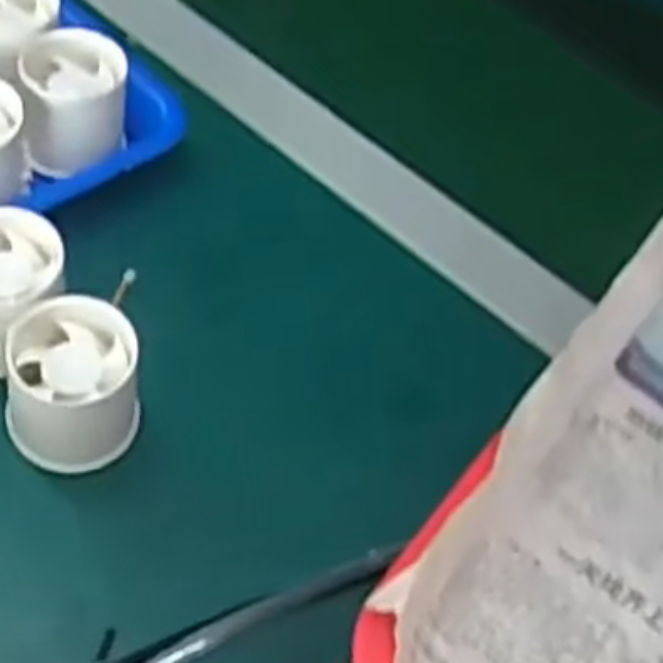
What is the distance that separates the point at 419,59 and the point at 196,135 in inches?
17.80

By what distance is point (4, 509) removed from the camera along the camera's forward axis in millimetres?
478

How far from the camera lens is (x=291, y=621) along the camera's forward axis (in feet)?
1.49

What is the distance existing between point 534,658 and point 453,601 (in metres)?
0.03

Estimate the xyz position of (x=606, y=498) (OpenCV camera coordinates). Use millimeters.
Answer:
(93, 57, 421)

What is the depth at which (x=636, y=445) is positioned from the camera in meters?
0.44

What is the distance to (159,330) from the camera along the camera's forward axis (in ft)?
1.76

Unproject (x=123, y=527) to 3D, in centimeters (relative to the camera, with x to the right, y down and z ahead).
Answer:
(-8.5, 8.0, 48.0)

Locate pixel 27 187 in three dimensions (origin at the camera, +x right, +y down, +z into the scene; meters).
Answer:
(-0.145, -0.069, 0.556)

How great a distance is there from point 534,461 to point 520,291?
19.4 cm

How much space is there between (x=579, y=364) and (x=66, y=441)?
20.6cm

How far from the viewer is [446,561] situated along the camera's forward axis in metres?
0.38

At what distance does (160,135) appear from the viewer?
0.58m

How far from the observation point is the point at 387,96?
109.9 cm

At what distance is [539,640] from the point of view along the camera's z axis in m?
0.39

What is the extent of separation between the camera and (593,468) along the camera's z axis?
42.6 cm
